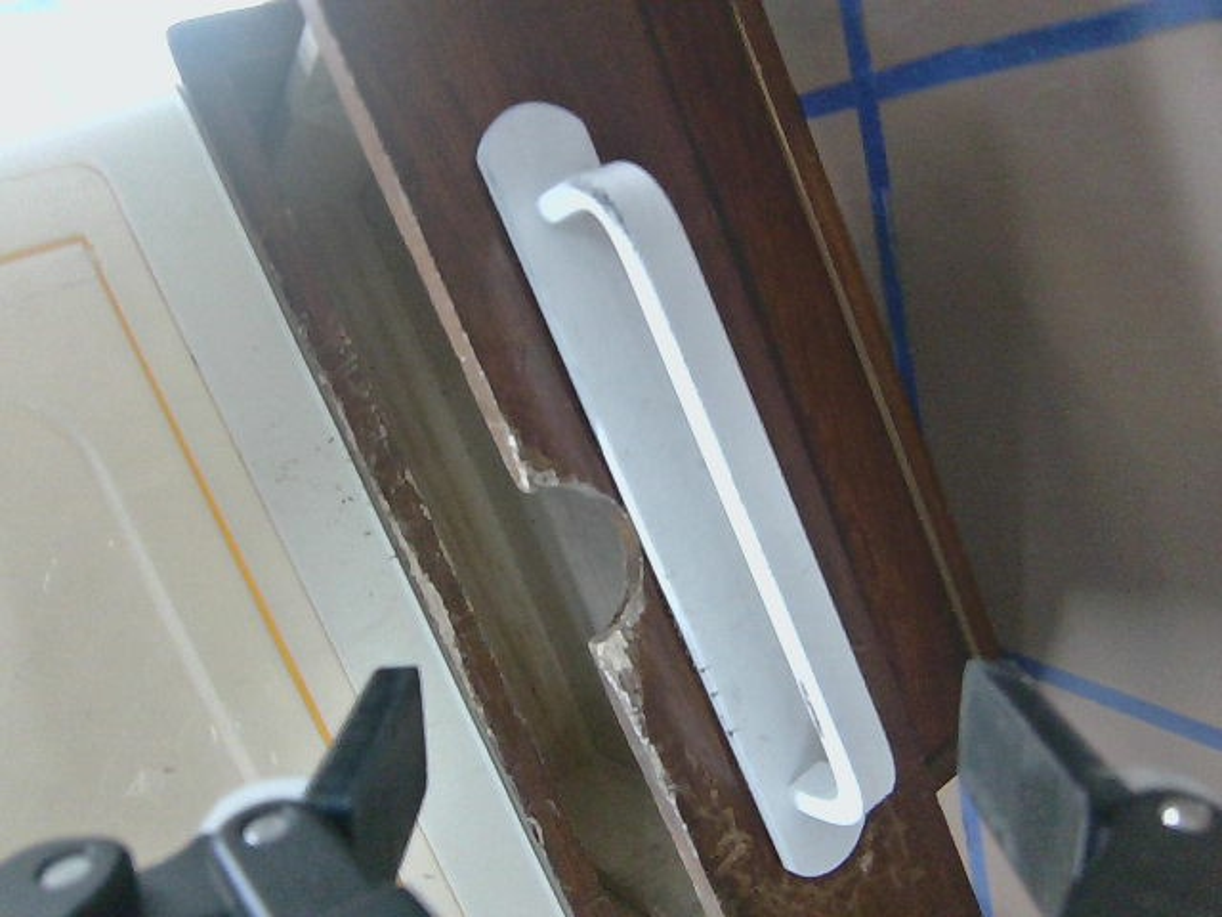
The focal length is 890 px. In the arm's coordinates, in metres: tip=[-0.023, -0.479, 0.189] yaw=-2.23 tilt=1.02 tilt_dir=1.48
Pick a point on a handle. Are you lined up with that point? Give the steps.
Handle: at (596, 230)
Spot straight below the gripper: right of the image
Offset right in the image ≈ -0.081 m
Offset up in the image ≈ 0.045 m
Image right, in the arm's axes = (cos(yaw), sin(yaw)) = (cos(-2.23), sin(-2.23)) = (-0.612, -0.790)
Image up, in the arm's axes = (-sin(yaw), cos(yaw)) = (0.790, -0.612)
Move = offset right × image right + offset up × image up = -0.081 × (-0.612, -0.790) + 0.045 × (0.790, -0.612) = (0.085, 0.036) m
Target = tip + move = (-0.023, -0.479) + (0.085, 0.036) = (0.062, -0.443) m
Distance to move = √(0.085² + 0.036²) = 0.092 m
Lined up (within 0.02 m)? 0.092 ≥ 0.02, so no
